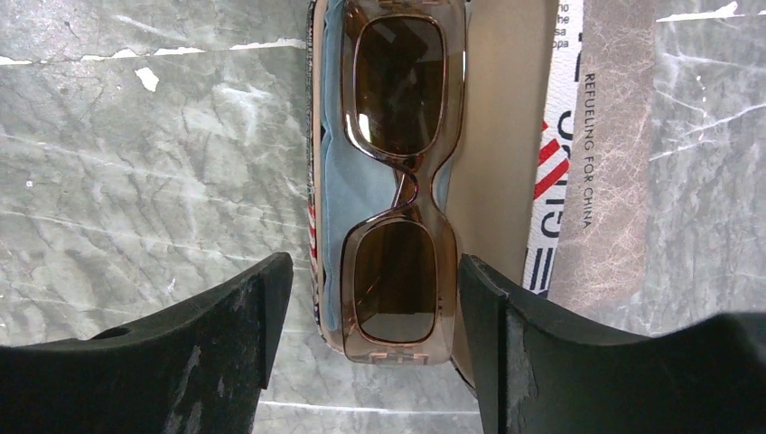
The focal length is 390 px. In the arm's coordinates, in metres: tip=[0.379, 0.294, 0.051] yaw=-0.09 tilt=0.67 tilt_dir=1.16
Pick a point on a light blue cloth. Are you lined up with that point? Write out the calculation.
Light blue cloth: at (358, 178)
Spot straight below the gripper: (371, 258)
Gap right in the picture ≈ -0.005 m
Gap up in the picture ≈ 0.032 m
Picture right, in the arm's axes = (cos(yaw), sin(yaw)) = (cos(-0.09), sin(-0.09)) = (0.996, -0.090)
Picture up, in the arm's axes = (-sin(yaw), cos(yaw)) = (0.090, 0.996)
Move = gap right × picture right + gap up × picture up = -0.005 × (0.996, -0.090) + 0.032 × (0.090, 0.996) = (-0.002, 0.032) m
New position = tip + move = (0.379, 0.294) + (-0.002, 0.032) = (0.377, 0.326) m
Length of the move = √((-0.002)² + 0.032²) = 0.032 m
Lined up (within 0.02 m)? 0.032 ≥ 0.02, so no
